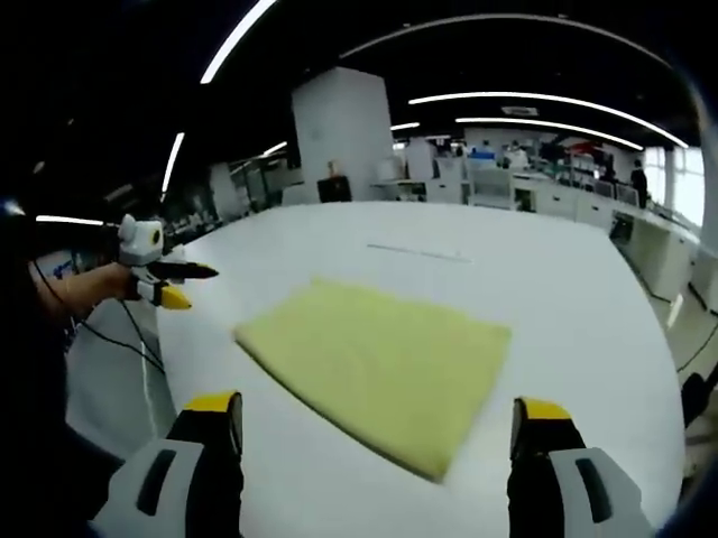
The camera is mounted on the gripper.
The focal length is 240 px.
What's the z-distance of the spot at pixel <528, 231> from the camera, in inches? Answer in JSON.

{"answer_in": 24.5}

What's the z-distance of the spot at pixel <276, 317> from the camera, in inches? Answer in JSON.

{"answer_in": 15.2}

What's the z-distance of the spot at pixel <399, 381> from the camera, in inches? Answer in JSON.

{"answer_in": 9.7}

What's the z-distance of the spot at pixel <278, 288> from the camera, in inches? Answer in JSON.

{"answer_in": 19.2}

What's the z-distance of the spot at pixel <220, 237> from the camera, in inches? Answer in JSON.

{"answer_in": 49.2}

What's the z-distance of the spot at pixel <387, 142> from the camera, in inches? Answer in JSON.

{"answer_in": 122.9}

